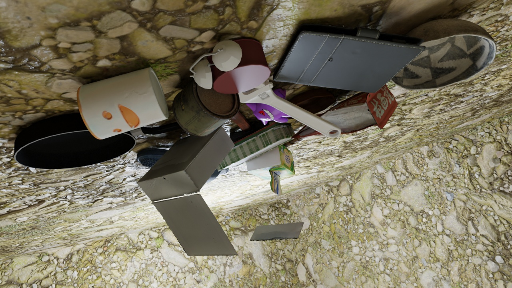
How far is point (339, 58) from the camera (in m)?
0.61
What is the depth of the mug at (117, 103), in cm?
54.1
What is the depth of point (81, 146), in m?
0.67
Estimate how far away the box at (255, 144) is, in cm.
94.5
